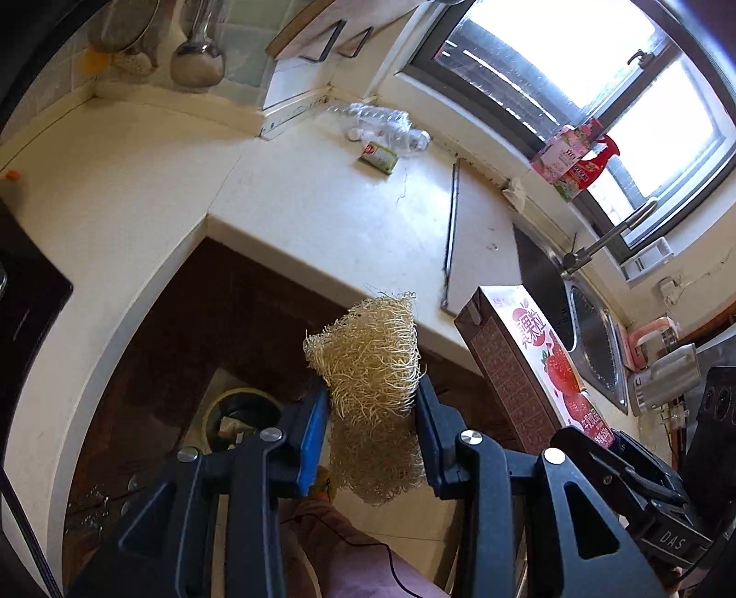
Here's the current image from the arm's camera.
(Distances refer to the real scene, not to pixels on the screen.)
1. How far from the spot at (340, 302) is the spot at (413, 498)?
40.1 in
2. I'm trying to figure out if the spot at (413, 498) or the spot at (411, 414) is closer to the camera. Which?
the spot at (411, 414)
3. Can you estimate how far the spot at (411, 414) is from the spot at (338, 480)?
1.8 in
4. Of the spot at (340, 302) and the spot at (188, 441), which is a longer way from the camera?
the spot at (188, 441)
